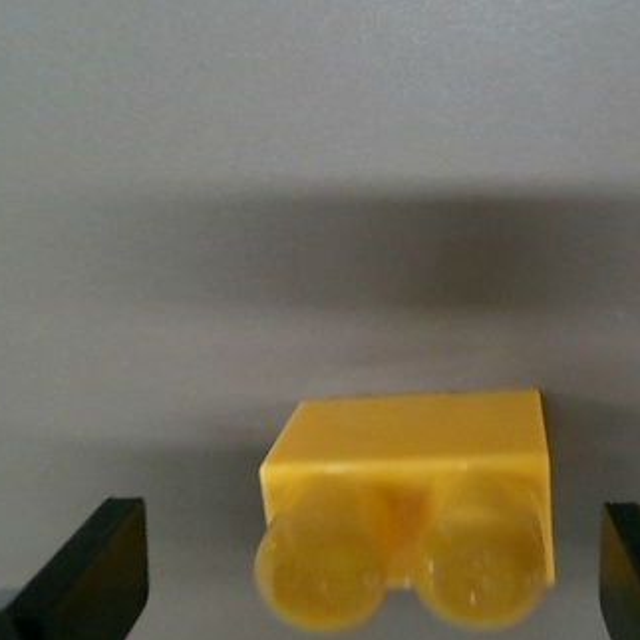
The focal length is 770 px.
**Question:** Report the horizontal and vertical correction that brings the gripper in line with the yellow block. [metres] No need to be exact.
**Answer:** 0.01 to the right, 0.01 up

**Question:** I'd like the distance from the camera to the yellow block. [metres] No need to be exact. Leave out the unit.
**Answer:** 0.16

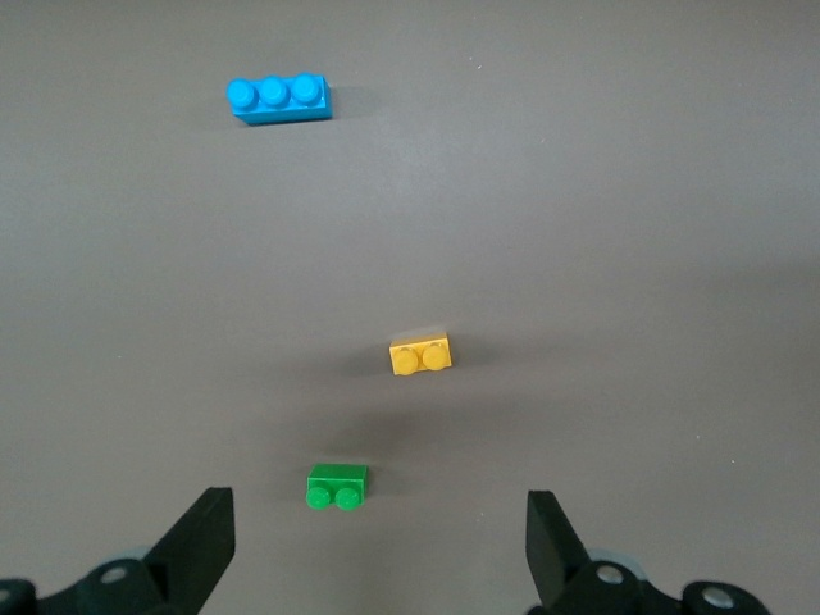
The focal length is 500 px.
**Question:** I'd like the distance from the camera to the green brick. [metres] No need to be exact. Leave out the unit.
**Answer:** 0.55

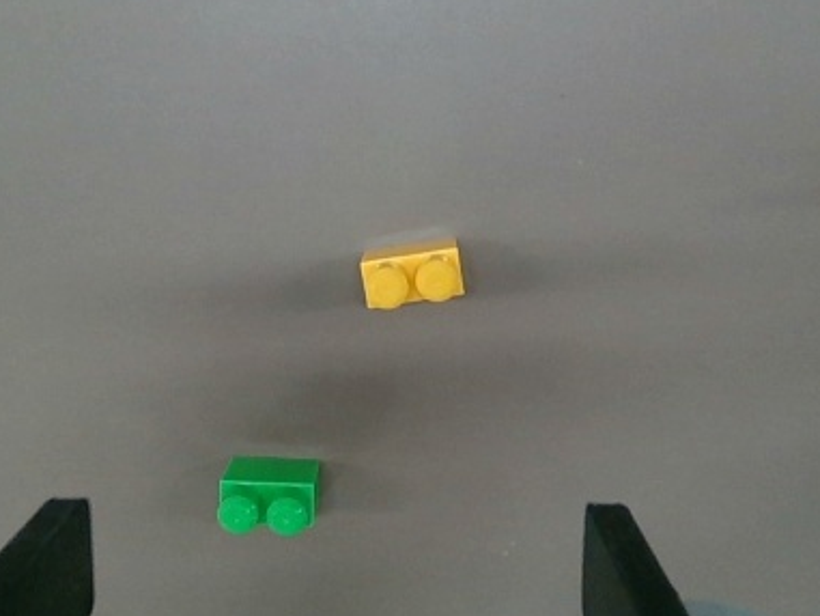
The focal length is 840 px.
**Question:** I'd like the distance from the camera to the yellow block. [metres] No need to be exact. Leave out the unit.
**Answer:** 0.52

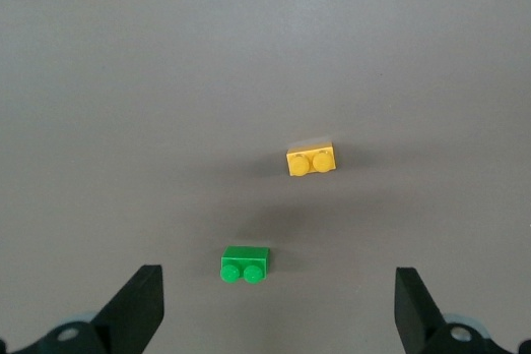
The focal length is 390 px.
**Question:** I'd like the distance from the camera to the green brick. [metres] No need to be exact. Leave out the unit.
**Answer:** 0.55

